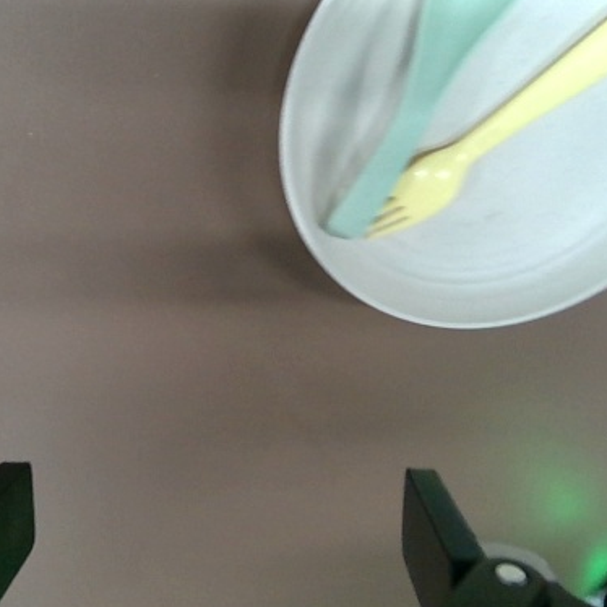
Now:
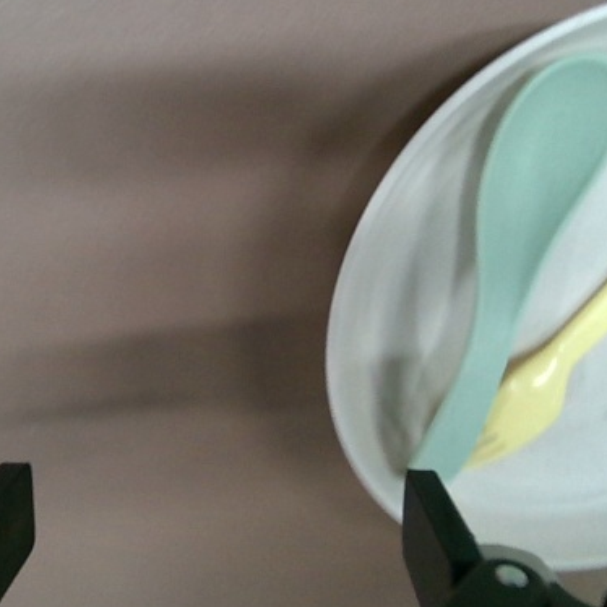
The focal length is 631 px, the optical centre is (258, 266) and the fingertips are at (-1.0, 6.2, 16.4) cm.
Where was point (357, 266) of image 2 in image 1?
[318, 37]
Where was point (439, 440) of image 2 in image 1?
[348, 206]
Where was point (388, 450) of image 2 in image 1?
[317, 208]
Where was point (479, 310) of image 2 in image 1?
[404, 100]
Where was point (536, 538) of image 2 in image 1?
[412, 303]
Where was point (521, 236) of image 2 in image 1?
[450, 40]
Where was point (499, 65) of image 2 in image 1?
out of view
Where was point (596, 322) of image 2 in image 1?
[493, 132]
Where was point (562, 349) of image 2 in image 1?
[463, 151]
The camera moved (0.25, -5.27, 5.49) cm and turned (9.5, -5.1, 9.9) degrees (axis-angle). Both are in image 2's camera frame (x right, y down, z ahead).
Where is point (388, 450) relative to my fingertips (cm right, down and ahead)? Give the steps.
In image 1: (317, 208)
Lens distortion: small
With the camera's turn undone = (317, 208) rotated by (-9.5, 5.1, -9.9) degrees = (372, 298)
Parallax in y = 298 - 450 = -152 px
Pixels from centre = 298 - 266 = 32 px
Depth = (focal length × move down - pixels from centre × move ahead) / parallax = (631 × (-5.27) - 32 × 5.49) / (-152) = (-3325.37 - 175.68) / (-152) = -3501.05 / (-152) = 23.0 cm
Right of the camera = (x - centre x) × depth / focal length = (388 - 258) × 23.0 / 631 = 4.7 cm
Down from the camera = (y - centre y) × depth / focal length = (450 - 266) × 23.0 / 631 = 6.7 cm
Offset = (right, down, depth) - fingertips = (4.7, 6.7, 23.0) - (-1.0, 6.2, 16.4) = (5.7, 0.5, 6.6) cm
Is that point where the fingertips would close? no
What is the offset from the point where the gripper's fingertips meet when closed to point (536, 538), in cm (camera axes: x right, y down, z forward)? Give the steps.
In image 1: (412, 303)
Lens distortion: small
With the camera's turn undone = (412, 303) rotated by (-9.5, 5.1, -9.9) degrees = (490, 378)
Parallax in y = 378 - 538 = -160 px
Pixels from centre = 378 - 266 = 112 px
Depth = (focal length × move down - pixels from centre × move ahead) / parallax = (631 × (-5.27) - 112 × 5.49) / (-160) = (-3325.37 - 614.88) / (-160) = -3940.25 / (-160) = 24.6 cm
Right of the camera ≈ 11.0 cm
Down from the camera ≈ 10.7 cm
Offset = (right, down, depth) - fingertips = (11.0, 10.7, 24.6) - (-1.0, 6.2, 16.4) = (12.0, 4.5, 8.2) cm
Is that point where the fingertips would close? no
